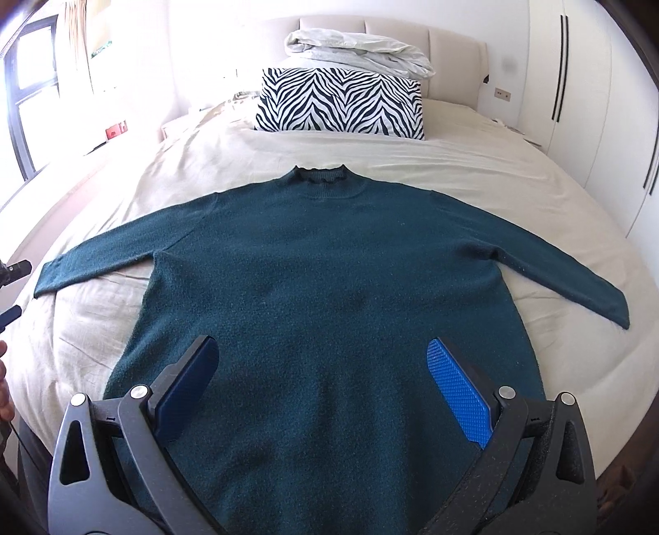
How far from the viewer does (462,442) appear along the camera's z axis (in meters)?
0.151

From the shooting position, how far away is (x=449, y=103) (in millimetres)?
1291

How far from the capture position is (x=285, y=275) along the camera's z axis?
297 millimetres

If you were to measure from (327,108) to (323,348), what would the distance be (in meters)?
0.775

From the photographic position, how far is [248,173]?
0.499 meters

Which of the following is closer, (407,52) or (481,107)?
(407,52)

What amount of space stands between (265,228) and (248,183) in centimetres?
15.8

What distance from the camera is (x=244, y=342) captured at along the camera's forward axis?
9.13 inches

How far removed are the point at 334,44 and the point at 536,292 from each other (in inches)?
40.87

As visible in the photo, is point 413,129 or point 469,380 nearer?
point 469,380

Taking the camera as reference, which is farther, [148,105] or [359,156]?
[148,105]

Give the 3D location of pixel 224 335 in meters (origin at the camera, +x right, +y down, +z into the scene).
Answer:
(-0.099, 0.074, 0.236)

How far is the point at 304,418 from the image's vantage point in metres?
0.179

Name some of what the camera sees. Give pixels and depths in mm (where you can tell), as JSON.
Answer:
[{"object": "crumpled white blanket", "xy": [358, 51], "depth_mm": 738}, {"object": "zebra-striped pillow", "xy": [340, 103], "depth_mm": 721}, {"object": "dark green knit sweater", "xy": [330, 280], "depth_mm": 288}, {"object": "beige bed sheet", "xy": [172, 172], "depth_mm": 543}, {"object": "padded headboard", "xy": [453, 45]}]

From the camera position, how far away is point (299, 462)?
0.151 meters

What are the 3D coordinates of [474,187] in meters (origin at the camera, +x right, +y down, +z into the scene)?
(0.331, -0.163, 0.464)

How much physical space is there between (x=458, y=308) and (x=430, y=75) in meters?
0.985

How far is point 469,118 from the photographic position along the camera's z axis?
1040 millimetres
